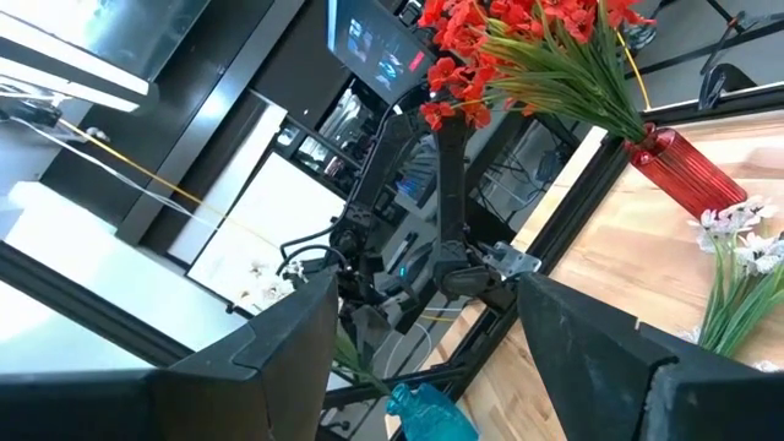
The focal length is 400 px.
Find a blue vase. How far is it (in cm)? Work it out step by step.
Pixel: (434, 420)
Endpoints: (387, 412), (461, 412)
Apparent size = 461 - 387 = 74 px
Actual size: about 10.4 cm
Distance = focal length * actual size / apparent size = 400 * 10.4 / 74 = 56.2 cm
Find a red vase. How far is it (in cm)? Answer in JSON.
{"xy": [668, 159], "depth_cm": 40.8}
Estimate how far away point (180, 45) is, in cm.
300.2
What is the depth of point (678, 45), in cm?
246.5
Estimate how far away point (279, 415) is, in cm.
6.4
